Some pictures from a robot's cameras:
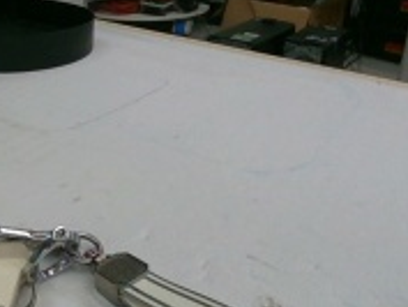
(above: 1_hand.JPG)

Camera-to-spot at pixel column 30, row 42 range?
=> 0.384 metres
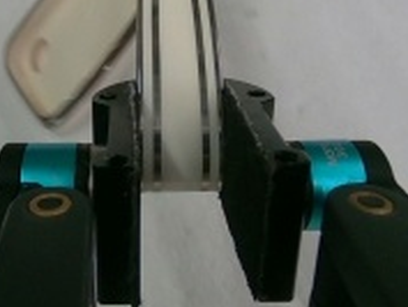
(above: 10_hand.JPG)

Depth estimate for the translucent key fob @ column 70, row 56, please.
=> 0.188 metres
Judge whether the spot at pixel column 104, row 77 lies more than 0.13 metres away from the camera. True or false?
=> true
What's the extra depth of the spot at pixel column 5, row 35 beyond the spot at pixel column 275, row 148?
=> 0.112 metres
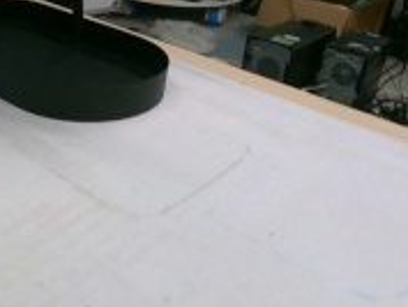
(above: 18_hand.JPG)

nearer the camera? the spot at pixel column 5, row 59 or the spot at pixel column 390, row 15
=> the spot at pixel column 5, row 59
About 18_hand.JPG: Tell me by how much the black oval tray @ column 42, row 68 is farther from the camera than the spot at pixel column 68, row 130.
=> 0.096 metres
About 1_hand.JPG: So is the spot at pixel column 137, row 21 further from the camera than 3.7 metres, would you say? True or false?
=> false
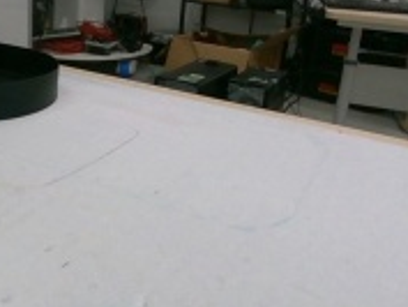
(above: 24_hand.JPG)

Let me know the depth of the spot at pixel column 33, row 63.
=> 0.482 metres
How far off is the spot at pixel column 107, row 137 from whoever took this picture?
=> 0.373 metres
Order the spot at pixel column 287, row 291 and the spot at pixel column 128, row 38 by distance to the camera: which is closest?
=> the spot at pixel column 287, row 291
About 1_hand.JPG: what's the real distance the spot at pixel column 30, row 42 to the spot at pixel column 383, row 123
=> 0.267 metres
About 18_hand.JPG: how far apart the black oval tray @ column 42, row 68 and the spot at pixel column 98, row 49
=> 0.073 metres
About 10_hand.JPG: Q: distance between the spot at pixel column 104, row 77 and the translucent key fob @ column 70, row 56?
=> 0.017 metres
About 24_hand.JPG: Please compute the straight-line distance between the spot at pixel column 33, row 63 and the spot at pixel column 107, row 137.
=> 0.167 metres
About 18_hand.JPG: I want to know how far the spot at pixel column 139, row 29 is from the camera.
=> 2.700 metres
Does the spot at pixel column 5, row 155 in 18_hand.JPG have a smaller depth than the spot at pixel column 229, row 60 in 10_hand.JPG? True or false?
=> false
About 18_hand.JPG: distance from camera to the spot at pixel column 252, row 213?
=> 0.322 metres
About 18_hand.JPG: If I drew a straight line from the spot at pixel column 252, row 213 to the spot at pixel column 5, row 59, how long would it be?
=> 0.303 metres
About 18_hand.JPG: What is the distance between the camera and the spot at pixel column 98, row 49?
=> 0.521 metres
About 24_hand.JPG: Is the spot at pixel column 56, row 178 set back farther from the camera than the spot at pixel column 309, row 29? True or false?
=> false
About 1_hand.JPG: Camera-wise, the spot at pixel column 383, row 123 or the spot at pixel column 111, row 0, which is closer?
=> the spot at pixel column 383, row 123
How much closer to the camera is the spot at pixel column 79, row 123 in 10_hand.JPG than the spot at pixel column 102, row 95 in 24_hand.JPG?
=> 0.290 metres
